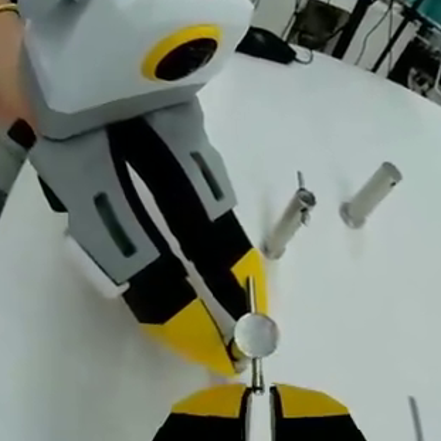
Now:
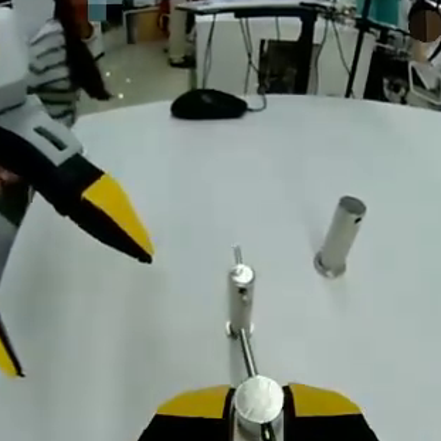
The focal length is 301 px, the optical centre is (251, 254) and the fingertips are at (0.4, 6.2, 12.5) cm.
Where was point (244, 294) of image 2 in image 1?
[304, 214]
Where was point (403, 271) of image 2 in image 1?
[408, 242]
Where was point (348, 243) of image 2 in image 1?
[374, 202]
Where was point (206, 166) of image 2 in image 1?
[254, 99]
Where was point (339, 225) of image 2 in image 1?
[375, 184]
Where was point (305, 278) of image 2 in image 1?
[331, 220]
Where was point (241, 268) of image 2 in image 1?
[307, 192]
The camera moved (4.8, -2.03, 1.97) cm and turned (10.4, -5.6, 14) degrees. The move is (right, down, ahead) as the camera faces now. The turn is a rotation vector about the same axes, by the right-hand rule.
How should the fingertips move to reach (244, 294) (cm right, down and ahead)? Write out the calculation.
Same point in image 1: (304, 214)
Lens distortion: small
Without the rotation = (304, 214) rotated by (-10.4, 5.6, -14) degrees = (329, 253)
Disparity in x = 329 - 244 = 85 px
Pixels from centre = 329 - 251 = 78 px
Depth = (focal length * move right - pixels from centre * move ahead) / disparity = (301 * 4.8 - 78 * 1.97) / 85 = (1444.8 - 153.66) / 85 = 1291.14 / 85 = 15.2 cm
Right of the camera = (x - centre x) * depth / focal length = (244 - 251) * 15.2 / 301 = -0.4 cm
Down from the camera = (y - centre y) * depth / focal length = (294 - 254) * 15.2 / 301 = 2.0 cm
From the fingertips = (right, down, depth) - fingertips = (-0.4, 2.0, 15.2) - (0.4, 6.2, 12.5) = (-0.8, -4.2, 2.7) cm
Between the fingers? no
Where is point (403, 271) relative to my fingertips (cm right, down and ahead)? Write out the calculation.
Same point in image 1: (408, 242)
Lens distortion: too large to triangulate
Estimated depth ≈ 23.7 cm
Right of the camera ≈ 13.1 cm
Down from the camera ≈ 1.5 cm
From the fingertips = (right, down, depth) - fingertips = (13.1, 1.5, 23.7) - (0.4, 6.2, 12.5) = (12.7, -4.7, 11.2) cm
Between the fingers? no
